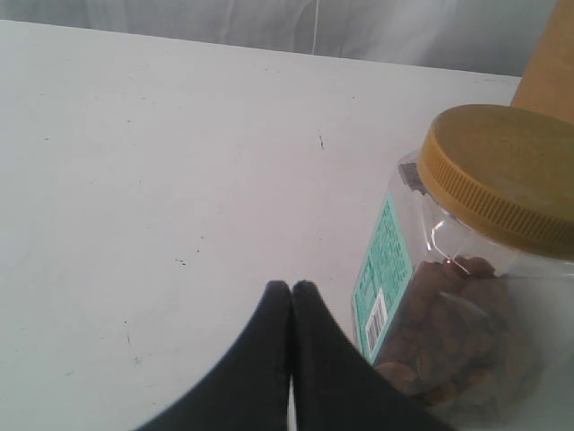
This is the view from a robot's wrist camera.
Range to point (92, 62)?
22.4 in.
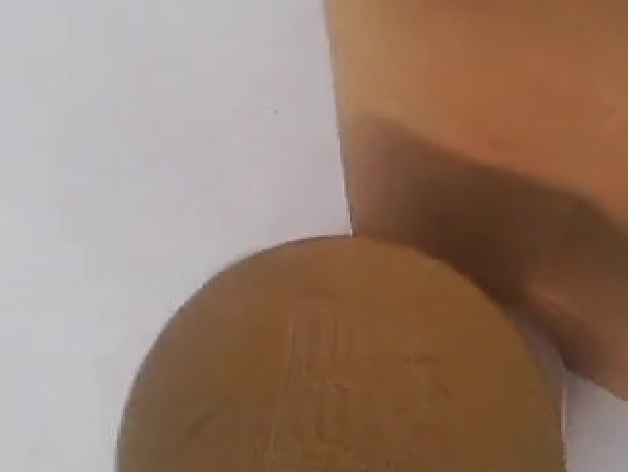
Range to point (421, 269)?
7.6 in.
